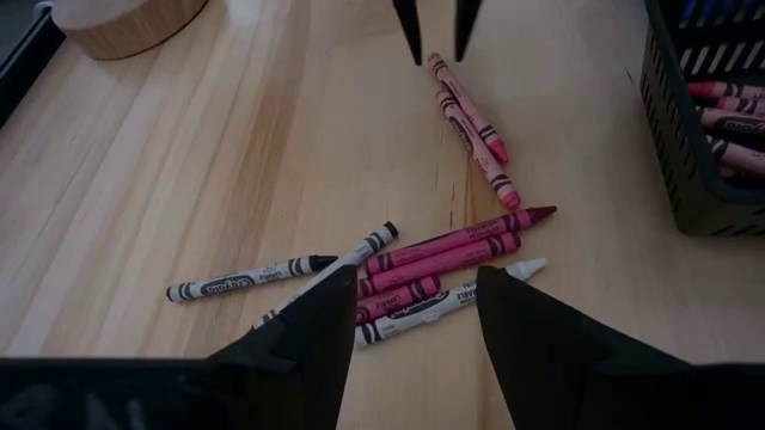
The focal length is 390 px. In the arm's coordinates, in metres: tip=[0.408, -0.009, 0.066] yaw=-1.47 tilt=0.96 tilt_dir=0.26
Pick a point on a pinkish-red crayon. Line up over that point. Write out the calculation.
Pinkish-red crayon: pixel (436, 60)
Going straight down, the gripper lands at: (443, 349)
Offset right in the image ≈ 0.012 m
Offset up in the image ≈ 0.169 m
Image right, in the arm's axes = (cos(yaw), sin(yaw)) = (cos(-1.47), sin(-1.47)) = (0.101, -0.995)
Image up, in the arm's axes = (-sin(yaw), cos(yaw)) = (0.995, 0.101)
Move = offset right · image right + offset up · image up = 0.012 · (0.101, -0.995) + 0.169 · (0.995, 0.101) = (0.169, 0.005) m
Goal = tip + move = (0.408, -0.009) + (0.169, 0.005) = (0.577, -0.004) m
Length of the move = √(0.169² + 0.005²) = 0.169 m
Lined up before the move (within 0.02 m)? 0.169 ≥ 0.02, so no
